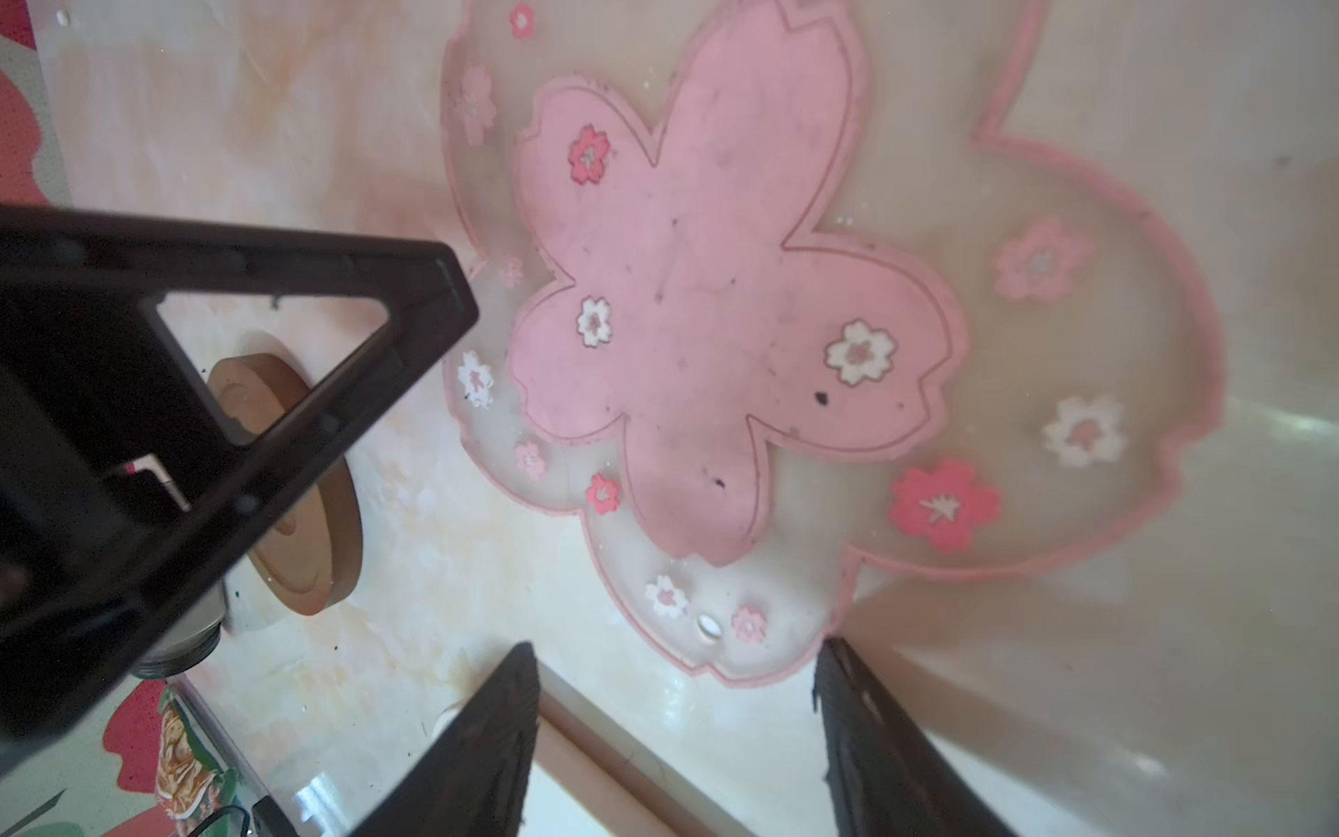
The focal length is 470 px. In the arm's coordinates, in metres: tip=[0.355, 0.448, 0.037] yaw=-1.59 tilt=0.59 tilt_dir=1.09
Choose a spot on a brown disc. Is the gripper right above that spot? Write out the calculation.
Brown disc: at (304, 556)
Where the gripper would land: (711, 613)
Offset right in the picture ≈ -0.183 m
Offset up in the picture ≈ -0.034 m (measured parallel to the ground, though from here the point appears above the landing spot)
Picture right, in the arm's axes = (cos(yaw), sin(yaw)) = (cos(-1.59), sin(-1.59)) = (-0.019, -1.000)
Picture up, in the arm's axes = (-sin(yaw), cos(yaw)) = (1.000, -0.019)
Move = offset right × picture right + offset up × picture up = -0.183 × (-0.019, -1.000) + (-0.034) × (1.000, -0.019) = (-0.031, 0.184) m
Target = tip + move = (0.355, 0.448) + (-0.031, 0.184) = (0.324, 0.632) m
Length of the move = √((-0.031)² + 0.184²) = 0.187 m
Lined up (within 0.02 m)? 0.187 ≥ 0.02, so no
